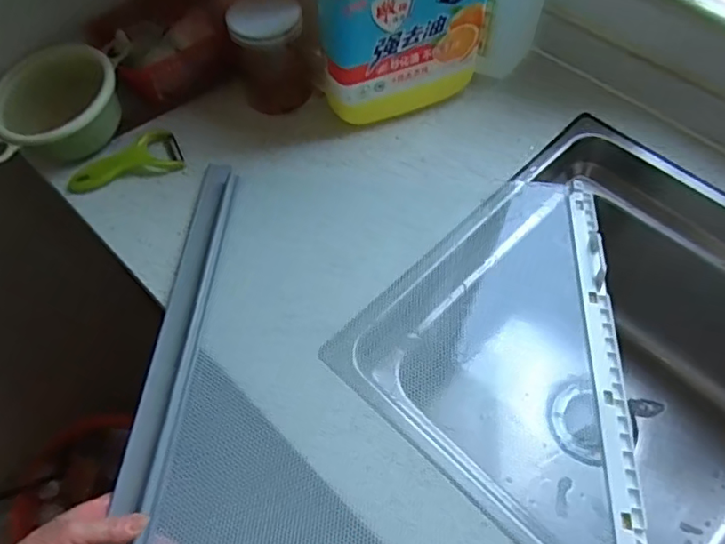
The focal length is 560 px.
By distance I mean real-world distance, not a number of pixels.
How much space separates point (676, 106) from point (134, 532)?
28.68 inches

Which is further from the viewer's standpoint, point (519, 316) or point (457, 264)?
point (519, 316)

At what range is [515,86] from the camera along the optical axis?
71.4 cm

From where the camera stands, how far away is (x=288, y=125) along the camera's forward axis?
0.69 m

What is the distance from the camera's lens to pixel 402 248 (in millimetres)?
594

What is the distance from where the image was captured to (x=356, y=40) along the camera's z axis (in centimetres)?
57.0

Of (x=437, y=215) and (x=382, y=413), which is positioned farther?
(x=437, y=215)

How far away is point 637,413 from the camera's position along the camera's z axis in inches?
29.47

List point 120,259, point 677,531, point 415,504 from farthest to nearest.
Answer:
point 677,531 → point 120,259 → point 415,504

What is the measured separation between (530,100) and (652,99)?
14.8 cm

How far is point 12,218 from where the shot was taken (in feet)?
2.85

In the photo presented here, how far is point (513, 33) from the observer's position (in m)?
0.69

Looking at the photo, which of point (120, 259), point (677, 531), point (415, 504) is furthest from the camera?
point (677, 531)

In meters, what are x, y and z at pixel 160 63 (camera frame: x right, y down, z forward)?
(-0.245, -0.253, 0.679)

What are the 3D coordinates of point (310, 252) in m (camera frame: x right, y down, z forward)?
(-0.055, -0.021, 0.593)

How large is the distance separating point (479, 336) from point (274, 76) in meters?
0.43

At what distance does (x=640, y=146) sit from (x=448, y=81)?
0.763 feet

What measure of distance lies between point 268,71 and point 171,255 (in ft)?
0.79

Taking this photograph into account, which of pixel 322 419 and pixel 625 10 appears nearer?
pixel 322 419

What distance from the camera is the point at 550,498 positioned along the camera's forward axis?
698 millimetres

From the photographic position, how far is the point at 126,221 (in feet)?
2.03

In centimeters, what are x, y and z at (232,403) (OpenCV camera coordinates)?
(-11.6, 11.7, 49.9)

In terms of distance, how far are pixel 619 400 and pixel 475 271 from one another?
0.20 m
